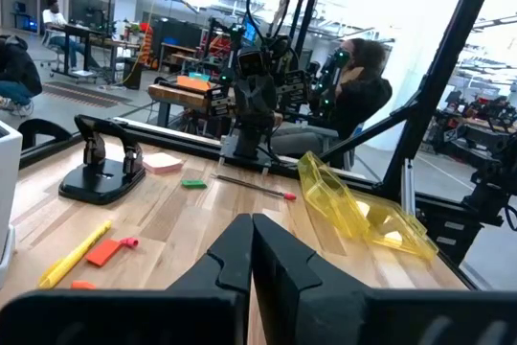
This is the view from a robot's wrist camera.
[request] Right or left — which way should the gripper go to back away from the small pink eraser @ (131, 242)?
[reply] Right.
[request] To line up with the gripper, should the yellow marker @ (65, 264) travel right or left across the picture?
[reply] Right.
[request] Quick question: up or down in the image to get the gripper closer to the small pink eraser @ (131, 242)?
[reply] Down.
